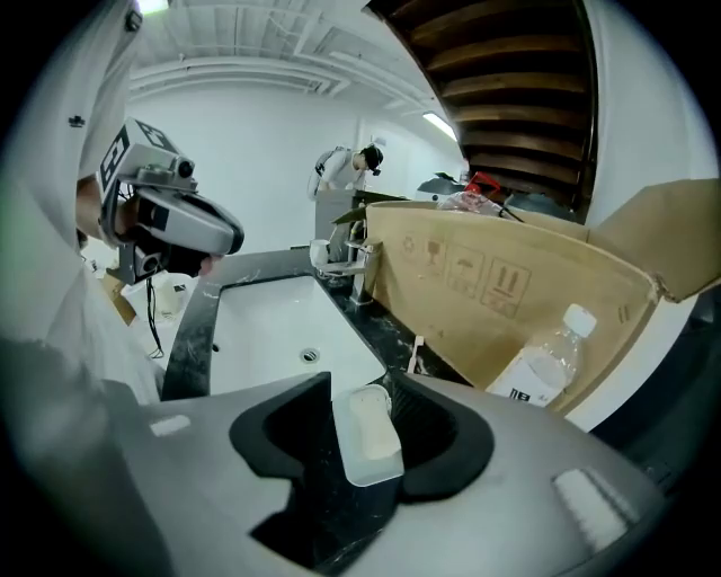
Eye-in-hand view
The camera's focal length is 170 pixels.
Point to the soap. (371, 419)
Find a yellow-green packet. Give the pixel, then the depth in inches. I don't see the yellow-green packet anywhere in the frame.
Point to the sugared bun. This image doesn't seem to have a sugared bun in it.
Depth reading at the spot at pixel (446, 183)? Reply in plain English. Roughly 43.7 inches.
